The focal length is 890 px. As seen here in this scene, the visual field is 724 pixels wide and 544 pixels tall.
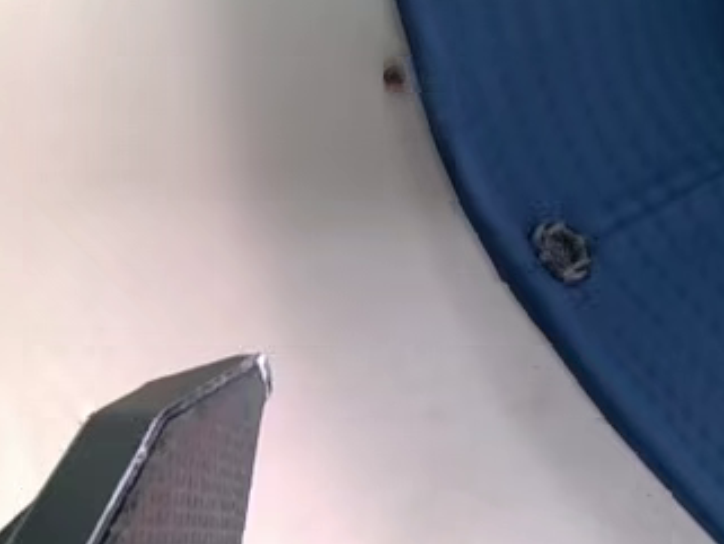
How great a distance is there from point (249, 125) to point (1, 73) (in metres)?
0.043

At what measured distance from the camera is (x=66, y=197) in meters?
0.158

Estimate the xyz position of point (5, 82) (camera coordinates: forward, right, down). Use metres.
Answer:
(0.160, -0.061, -0.033)

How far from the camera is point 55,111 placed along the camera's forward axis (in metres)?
0.161

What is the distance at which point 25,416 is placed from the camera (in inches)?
5.83

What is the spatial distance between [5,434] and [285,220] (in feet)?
0.193

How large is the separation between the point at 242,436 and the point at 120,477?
26 mm

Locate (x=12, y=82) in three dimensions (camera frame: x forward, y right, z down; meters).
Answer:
(0.160, -0.060, -0.033)

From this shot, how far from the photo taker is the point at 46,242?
0.509ft

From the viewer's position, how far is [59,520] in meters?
0.067

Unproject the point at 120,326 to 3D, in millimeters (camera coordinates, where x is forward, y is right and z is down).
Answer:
(155, -41, 9)

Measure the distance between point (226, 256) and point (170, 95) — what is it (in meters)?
0.031

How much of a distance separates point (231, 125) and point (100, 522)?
111mm

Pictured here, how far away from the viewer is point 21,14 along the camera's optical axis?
0.163 m

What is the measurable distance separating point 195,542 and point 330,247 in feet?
0.296

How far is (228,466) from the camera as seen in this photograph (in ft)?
0.295

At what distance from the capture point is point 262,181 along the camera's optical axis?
0.543 feet

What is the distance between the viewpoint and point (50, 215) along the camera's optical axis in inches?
6.16
